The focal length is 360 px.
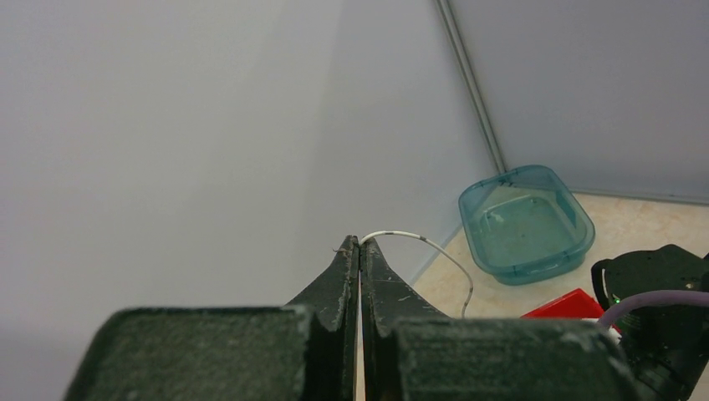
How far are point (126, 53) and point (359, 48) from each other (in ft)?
1.478

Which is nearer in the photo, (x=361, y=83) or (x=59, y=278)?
(x=59, y=278)

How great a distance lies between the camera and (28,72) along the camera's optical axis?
19.64 inches

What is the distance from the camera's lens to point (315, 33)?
740mm

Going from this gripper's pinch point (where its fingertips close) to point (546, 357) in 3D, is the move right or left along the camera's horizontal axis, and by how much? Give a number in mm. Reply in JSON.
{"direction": "right", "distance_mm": 16}

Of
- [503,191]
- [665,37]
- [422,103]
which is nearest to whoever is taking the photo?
[665,37]

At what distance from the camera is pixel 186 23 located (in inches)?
23.81

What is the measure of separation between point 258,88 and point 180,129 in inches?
6.43

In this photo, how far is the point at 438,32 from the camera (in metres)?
0.937

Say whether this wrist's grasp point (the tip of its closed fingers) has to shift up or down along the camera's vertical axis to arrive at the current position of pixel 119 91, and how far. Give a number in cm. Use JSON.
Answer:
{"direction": "up", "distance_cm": 19.1}

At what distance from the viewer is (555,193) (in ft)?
2.933

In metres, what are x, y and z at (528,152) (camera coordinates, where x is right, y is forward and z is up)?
(0.486, 1.037, 0.139)

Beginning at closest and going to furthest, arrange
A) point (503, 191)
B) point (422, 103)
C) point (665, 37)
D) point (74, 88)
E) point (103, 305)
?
point (74, 88) < point (103, 305) < point (665, 37) < point (422, 103) < point (503, 191)

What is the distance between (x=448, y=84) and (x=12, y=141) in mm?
898

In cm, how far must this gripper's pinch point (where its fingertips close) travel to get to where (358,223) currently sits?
70.8

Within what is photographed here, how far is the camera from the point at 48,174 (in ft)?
1.711

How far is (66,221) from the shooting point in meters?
0.539

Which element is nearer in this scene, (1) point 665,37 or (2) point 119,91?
(2) point 119,91

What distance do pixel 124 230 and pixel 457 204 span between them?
0.822 meters

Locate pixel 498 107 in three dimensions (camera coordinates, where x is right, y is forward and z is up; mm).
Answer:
(388, 1010, 262)

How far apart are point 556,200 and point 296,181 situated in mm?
654

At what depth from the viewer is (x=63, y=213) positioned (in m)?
0.536

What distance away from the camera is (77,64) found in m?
0.528

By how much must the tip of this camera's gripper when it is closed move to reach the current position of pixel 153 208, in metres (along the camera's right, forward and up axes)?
(-0.349, 0.456, 0.006)

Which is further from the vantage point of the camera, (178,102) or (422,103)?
(422,103)

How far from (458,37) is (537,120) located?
11.99 inches

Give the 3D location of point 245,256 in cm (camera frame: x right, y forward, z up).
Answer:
(-22.5, 70.6, -10.9)
